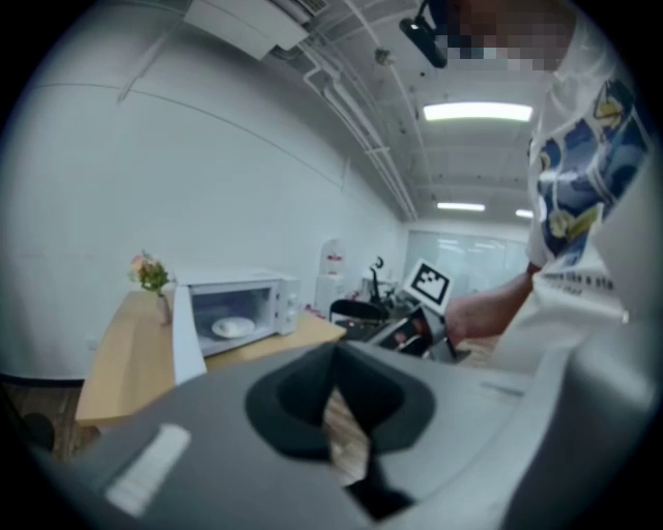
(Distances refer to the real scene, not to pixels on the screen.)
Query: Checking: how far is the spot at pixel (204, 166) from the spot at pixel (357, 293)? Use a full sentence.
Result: Taking depth into account, the spot at pixel (204, 166) and the spot at pixel (357, 293) are 9 ft apart.
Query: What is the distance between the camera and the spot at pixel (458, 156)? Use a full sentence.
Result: From the lens, the spot at pixel (458, 156) is about 9 ft away.
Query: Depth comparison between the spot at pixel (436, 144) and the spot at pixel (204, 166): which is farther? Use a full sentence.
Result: Comparing the spot at pixel (436, 144) with the spot at pixel (204, 166), the object at greater depth is the spot at pixel (436, 144).
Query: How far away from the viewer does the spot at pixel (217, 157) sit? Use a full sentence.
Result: The range from the camera to the spot at pixel (217, 157) is 3 ft.
